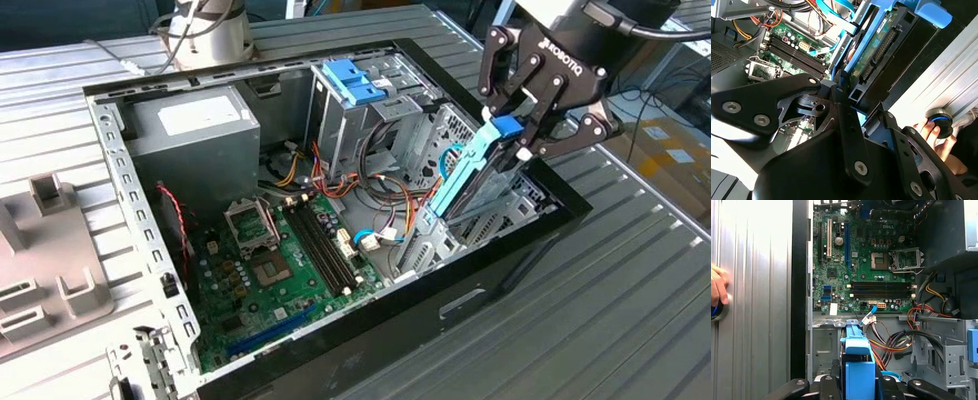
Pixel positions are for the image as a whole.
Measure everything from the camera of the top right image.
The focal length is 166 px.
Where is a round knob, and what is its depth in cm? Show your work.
Position in the image: (940, 121)
Opposite edges: (933, 108), (949, 135)
Size in the image = √((949 − 933)² + (135 − 108)²) = 31 px
True size ≈ 7.5 cm
Depth = focal length × true size / size in the image = 166 × 7.5 / 31 = 40.2 cm
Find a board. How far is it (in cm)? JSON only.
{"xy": [791, 46], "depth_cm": 35.2}
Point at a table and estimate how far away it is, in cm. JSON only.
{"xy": [944, 75], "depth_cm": 37.7}
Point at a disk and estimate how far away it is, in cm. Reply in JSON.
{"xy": [877, 50], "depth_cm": 11.6}
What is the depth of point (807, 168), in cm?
6.2
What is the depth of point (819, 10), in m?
0.259
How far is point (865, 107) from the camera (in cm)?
13.5
